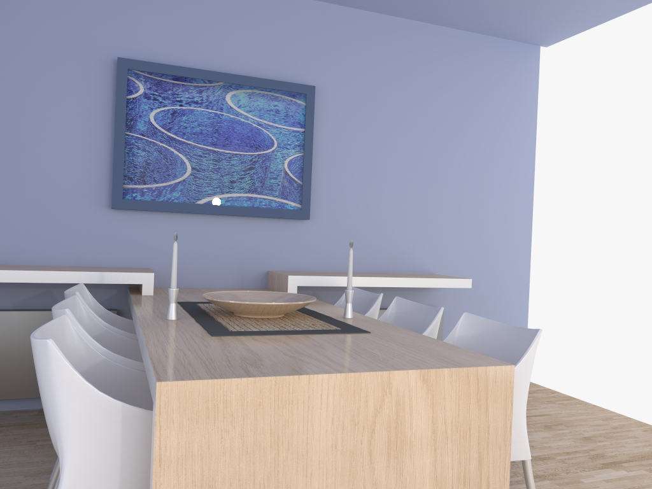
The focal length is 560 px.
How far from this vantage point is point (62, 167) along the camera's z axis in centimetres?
333

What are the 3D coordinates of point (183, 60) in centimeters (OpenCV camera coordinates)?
(-90, -116, 356)

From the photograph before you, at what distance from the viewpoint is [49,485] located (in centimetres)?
229

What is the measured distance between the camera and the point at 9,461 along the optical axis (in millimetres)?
2550

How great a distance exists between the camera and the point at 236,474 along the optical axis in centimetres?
136

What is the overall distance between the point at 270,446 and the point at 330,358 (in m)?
0.33

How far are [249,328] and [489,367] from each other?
2.93 ft

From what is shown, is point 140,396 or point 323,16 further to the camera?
point 323,16

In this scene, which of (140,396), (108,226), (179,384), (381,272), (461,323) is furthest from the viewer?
(381,272)

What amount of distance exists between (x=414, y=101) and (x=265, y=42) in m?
1.17

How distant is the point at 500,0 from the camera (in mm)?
3739

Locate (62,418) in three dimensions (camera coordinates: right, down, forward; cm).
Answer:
(-64, 43, 138)

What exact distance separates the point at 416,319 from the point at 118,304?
186cm

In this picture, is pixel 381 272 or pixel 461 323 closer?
pixel 461 323

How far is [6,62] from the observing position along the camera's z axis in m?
3.21

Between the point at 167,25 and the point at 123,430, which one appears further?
the point at 167,25

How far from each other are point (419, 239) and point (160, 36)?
7.34ft

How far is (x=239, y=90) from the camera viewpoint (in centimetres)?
362

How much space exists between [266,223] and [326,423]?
2445 millimetres

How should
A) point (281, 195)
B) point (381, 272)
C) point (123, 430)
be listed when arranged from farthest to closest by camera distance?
point (381, 272) → point (281, 195) → point (123, 430)

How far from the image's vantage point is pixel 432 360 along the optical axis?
1.66m

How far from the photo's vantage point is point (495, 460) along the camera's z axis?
1626 mm

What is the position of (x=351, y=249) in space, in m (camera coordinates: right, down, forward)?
(0.11, 0.02, 2.51)
